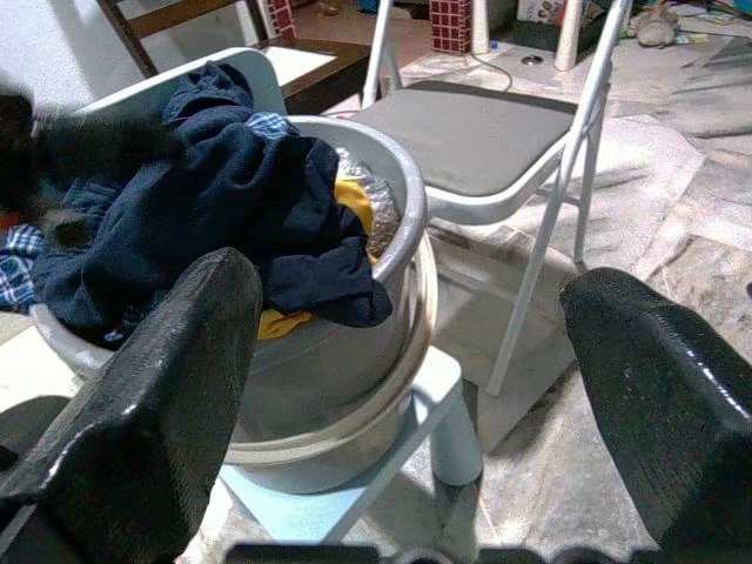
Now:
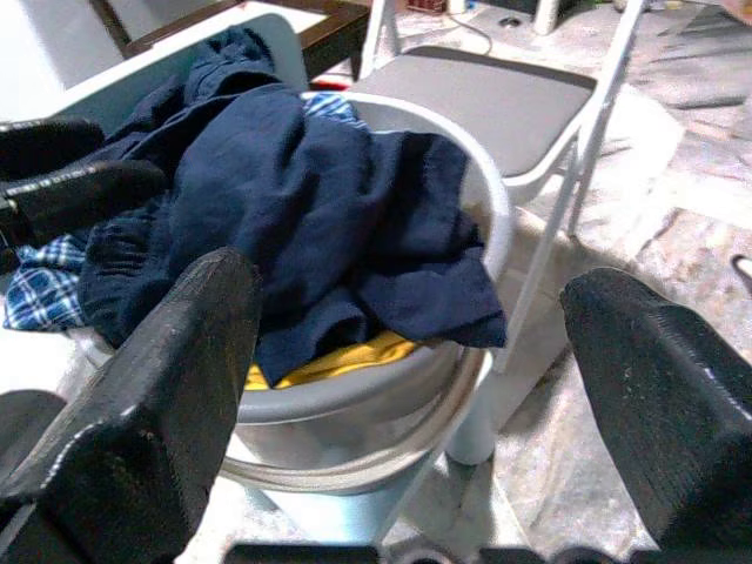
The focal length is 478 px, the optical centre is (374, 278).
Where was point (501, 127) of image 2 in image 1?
[481, 151]
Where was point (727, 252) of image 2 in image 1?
[744, 279]
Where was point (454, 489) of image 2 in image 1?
[438, 510]
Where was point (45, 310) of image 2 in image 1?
[13, 290]
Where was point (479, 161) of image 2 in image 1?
[404, 170]
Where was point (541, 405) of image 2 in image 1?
[534, 430]
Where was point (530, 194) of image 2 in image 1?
[504, 212]
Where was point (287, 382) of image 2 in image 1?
hidden
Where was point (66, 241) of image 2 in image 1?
[34, 233]
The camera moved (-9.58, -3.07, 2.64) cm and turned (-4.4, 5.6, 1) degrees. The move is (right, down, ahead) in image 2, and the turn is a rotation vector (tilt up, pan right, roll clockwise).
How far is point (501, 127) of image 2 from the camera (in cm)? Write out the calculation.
Same point in image 1: (481, 151)
Lens distortion: small
Without the rotation = (481, 151) rotated by (4.4, -5.6, -1) degrees = (432, 112)
Disparity in x = 432 - 501 = -69 px
Pixels from centre = 432 - 374 = 58 px
Depth = (focal length * move right - pixels from centre * move ahead) / disparity = (478 * (-9.58) - 58 * 2.64) / (-69) = (-4579.24 - 153.12) / (-69) = -4732.36 / (-69) = 68.6 cm
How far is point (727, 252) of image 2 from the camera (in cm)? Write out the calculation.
Same point in image 1: (744, 279)
Lens distortion: small
Without the rotation = (744, 279) rotated by (4.4, -5.6, -1) degrees = (675, 238)
Disparity in x = 675 - 727 = -52 px
Pixels from centre = 675 - 374 = 301 px
Depth = (focal length * move right - pixels from centre * move ahead) / disparity = (478 * (-9.58) - 301 * 2.64) / (-52) = (-4579.24 - 794.64) / (-52) = -5373.88 / (-52) = 103.3 cm
